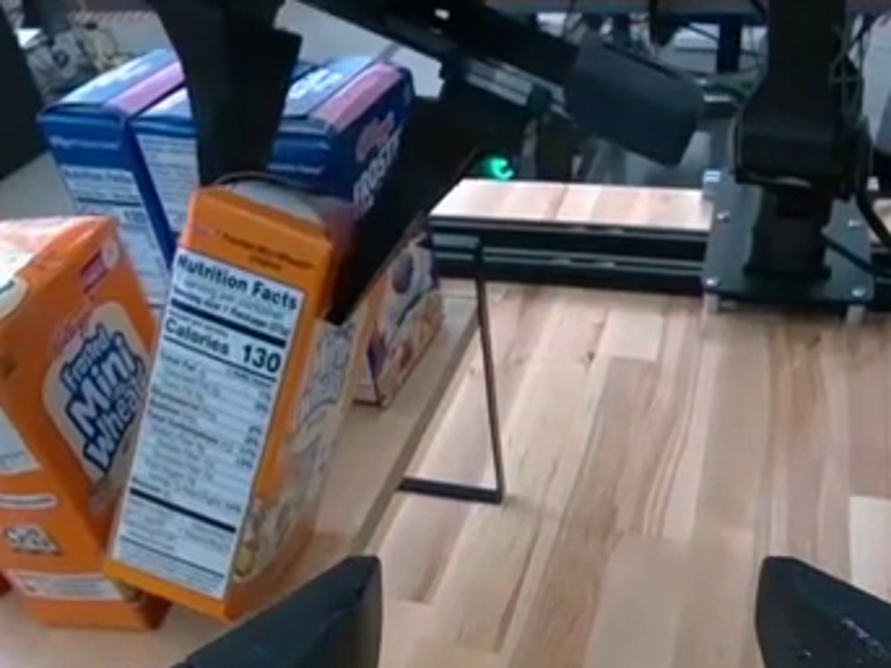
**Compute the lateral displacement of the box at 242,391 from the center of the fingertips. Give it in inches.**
left: 3.3

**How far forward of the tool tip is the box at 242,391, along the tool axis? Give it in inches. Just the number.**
5.1

